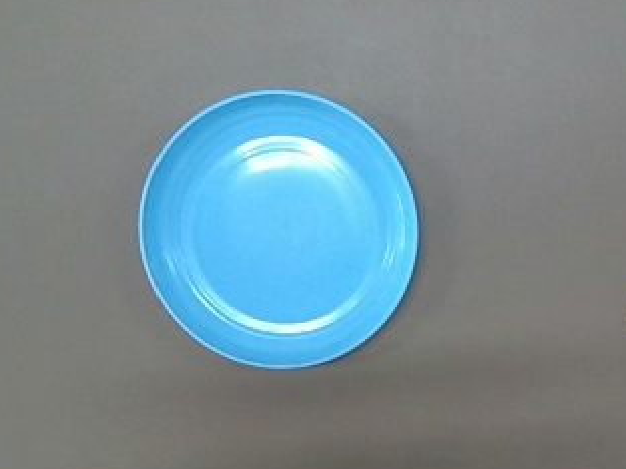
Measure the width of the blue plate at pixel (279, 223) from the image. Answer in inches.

7.7

